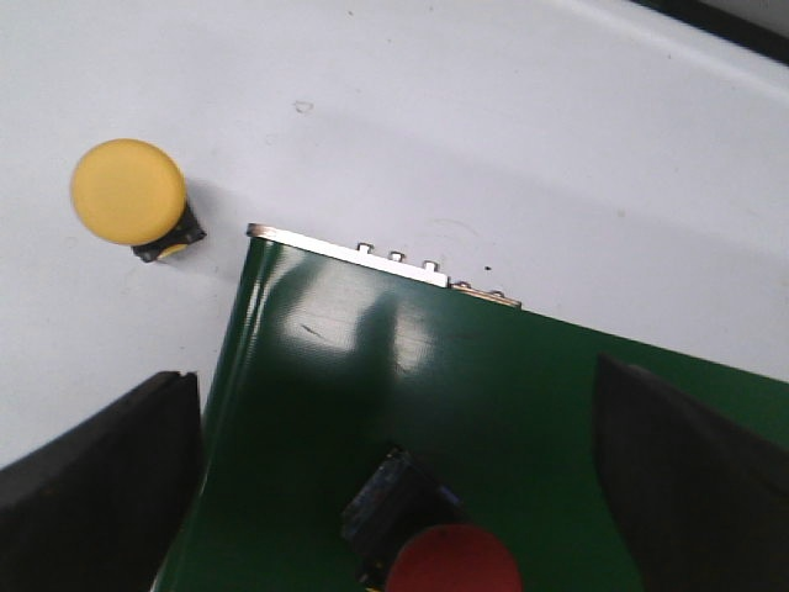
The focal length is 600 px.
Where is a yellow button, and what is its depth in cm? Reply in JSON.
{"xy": [127, 184], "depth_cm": 21.5}
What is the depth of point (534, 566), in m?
0.243
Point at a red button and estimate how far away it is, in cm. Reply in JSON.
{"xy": [453, 558], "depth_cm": 16.8}
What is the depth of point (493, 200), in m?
0.320
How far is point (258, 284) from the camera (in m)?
0.230
